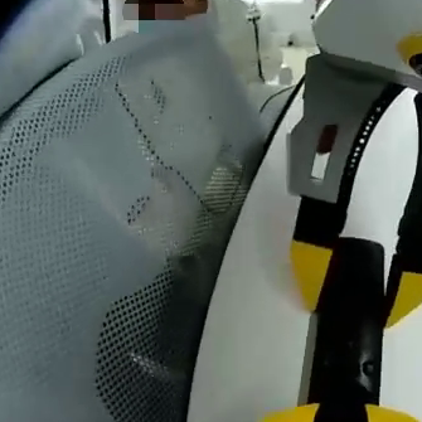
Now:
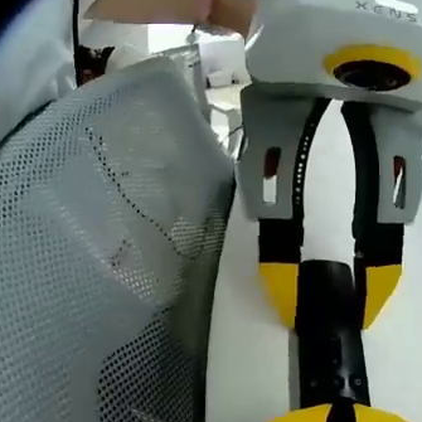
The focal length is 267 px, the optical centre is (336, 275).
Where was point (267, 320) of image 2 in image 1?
[288, 296]
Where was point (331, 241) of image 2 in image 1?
[369, 223]
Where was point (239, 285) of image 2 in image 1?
[266, 255]
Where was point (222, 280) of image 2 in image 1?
[248, 246]
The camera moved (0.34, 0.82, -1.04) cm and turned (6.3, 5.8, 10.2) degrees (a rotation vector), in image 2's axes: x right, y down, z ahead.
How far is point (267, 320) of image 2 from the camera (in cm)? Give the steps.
Same point in image 1: (288, 296)
Lens distortion: small
With the camera's turn undone = (288, 296) rotated by (-6.3, -5.8, -10.2) degrees = (266, 338)
Shift in y = 338 - 320 = 18 px
Pixels from centre = 338 - 275 = 63 px
Depth = (focal length · move down - pixels from centre · move ahead) / shift = (267 · 0.82 - 63 · (-1.04)) / 18 = (218.94 - (-65.52)) / 18 = 284.46 / 18 = 15.8 cm
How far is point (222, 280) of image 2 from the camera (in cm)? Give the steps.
Same point in image 1: (248, 246)
Lens distortion: too large to triangulate
Depth by eye ≈ 17.6 cm
